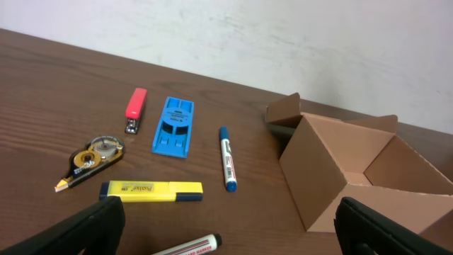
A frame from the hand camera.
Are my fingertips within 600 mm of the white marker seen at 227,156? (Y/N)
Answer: Y.
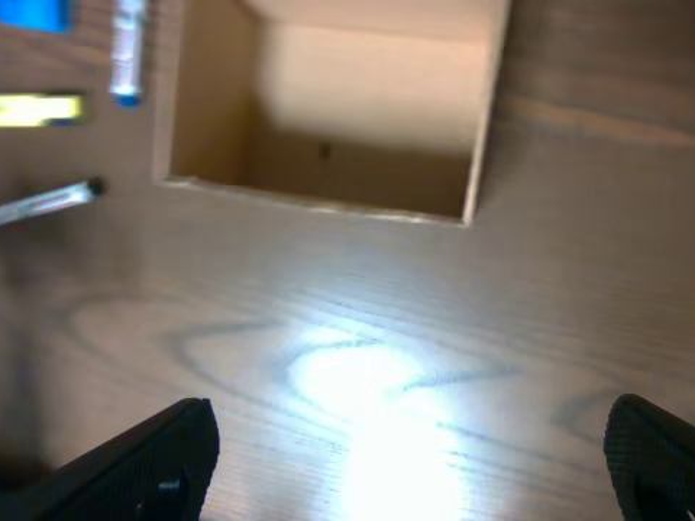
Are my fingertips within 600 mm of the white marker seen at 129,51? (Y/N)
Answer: Y.
